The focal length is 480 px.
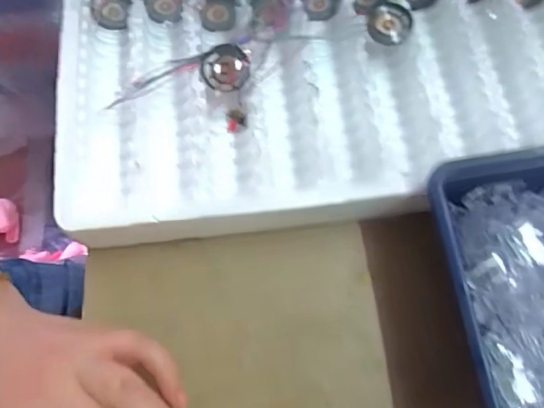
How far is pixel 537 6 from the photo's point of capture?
30.6 cm

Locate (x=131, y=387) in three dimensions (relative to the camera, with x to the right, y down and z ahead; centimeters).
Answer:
(-5.8, 7.5, 20.2)

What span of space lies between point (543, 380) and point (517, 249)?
57 millimetres

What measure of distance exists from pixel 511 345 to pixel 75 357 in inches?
7.51

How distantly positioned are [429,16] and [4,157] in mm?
983

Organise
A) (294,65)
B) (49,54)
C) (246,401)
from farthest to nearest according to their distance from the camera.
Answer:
(49,54) → (294,65) → (246,401)

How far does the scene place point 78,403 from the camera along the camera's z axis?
195mm

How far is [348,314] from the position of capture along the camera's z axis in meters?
0.264

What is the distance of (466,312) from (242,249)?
0.121m

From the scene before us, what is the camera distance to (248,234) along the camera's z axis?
27.7 cm

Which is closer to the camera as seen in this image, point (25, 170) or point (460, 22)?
point (460, 22)

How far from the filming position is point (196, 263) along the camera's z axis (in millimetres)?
272

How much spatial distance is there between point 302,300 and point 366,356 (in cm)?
4.4

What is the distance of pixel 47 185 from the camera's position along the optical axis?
1.007m

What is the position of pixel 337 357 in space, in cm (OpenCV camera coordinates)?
(3.4, 8.0, 25.7)

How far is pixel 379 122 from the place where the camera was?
0.267 metres

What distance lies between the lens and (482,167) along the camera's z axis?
231 millimetres

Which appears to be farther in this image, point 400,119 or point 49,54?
point 49,54

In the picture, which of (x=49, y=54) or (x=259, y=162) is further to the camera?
(x=49, y=54)

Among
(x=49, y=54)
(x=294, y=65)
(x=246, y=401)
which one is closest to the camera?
(x=246, y=401)

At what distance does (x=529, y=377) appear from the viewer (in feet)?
0.704

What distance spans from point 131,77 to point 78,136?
4.6 cm

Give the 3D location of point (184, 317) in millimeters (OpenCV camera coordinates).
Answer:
(-48, 61, 264)
